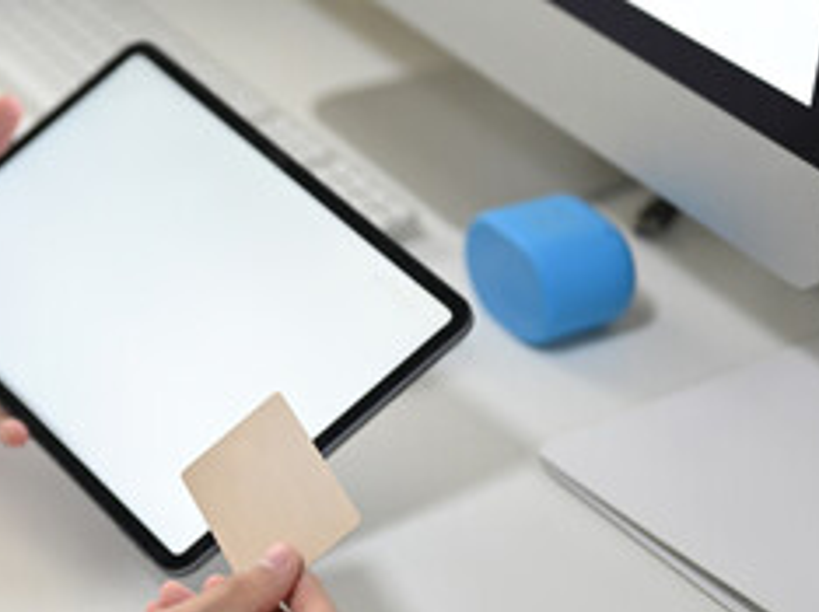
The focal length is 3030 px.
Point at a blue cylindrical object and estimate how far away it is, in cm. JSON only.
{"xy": [551, 267], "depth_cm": 154.7}
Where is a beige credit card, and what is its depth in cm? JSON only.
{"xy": [271, 487], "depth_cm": 137.3}
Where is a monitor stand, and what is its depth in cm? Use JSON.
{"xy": [463, 145], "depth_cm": 173.6}
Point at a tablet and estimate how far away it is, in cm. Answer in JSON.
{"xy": [162, 292], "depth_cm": 148.9}
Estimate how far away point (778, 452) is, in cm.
148.8
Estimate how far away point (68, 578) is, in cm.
146.4
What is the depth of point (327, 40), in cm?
184.6
